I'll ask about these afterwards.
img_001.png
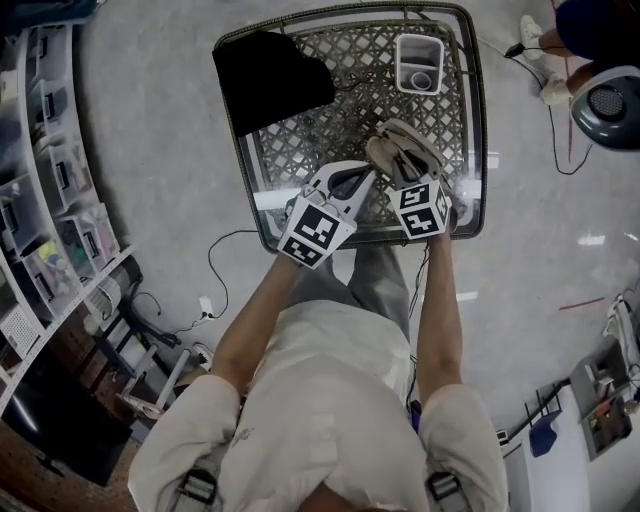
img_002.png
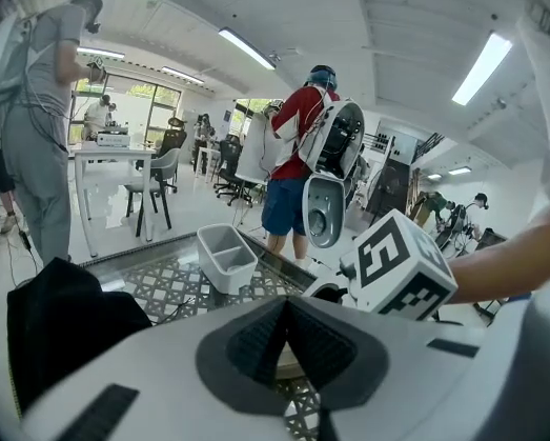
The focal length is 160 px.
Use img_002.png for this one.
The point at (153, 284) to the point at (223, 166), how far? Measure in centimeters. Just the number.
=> 309.2
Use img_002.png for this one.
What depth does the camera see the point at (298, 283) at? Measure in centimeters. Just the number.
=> 39.4
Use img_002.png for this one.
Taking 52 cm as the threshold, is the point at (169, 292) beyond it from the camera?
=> no
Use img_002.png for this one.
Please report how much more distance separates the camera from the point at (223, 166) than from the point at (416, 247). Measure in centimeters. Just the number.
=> 291.8
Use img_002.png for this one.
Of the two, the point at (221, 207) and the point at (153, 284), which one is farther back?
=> point at (221, 207)
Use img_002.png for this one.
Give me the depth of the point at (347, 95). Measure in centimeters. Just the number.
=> 268.6
